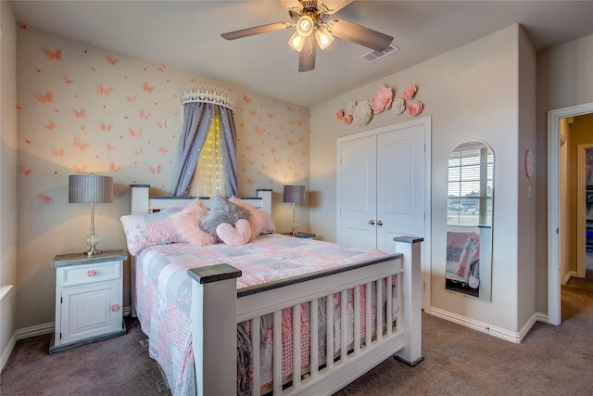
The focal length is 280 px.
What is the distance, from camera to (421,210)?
3.04 meters

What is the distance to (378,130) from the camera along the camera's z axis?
346 cm

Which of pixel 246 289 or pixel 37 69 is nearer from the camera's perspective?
pixel 246 289

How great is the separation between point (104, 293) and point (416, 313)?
8.16ft

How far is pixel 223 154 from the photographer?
3445 mm

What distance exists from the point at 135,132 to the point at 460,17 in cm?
318

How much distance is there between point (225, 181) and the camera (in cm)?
348

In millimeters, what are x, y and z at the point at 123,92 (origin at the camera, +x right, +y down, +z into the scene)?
(-1771, -1083, 2861)

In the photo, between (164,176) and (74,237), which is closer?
(74,237)

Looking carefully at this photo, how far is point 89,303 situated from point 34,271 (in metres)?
0.64

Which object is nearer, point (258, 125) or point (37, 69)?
point (37, 69)

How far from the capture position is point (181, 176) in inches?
124

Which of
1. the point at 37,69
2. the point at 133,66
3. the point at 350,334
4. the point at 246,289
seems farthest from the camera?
the point at 133,66

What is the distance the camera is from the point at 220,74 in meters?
3.31

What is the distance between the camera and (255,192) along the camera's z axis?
3.91m

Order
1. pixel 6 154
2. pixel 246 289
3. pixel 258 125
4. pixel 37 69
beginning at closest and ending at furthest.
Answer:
pixel 246 289
pixel 6 154
pixel 37 69
pixel 258 125

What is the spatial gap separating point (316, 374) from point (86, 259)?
202 cm

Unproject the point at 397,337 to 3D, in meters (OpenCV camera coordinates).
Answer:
(0.70, 0.97, 1.95)

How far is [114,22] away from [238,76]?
131 cm

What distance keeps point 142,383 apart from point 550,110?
4.15m

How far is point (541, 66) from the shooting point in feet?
9.16

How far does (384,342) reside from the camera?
72.7 inches

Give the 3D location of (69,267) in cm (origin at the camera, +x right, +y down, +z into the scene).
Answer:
(-179, 55, 220)
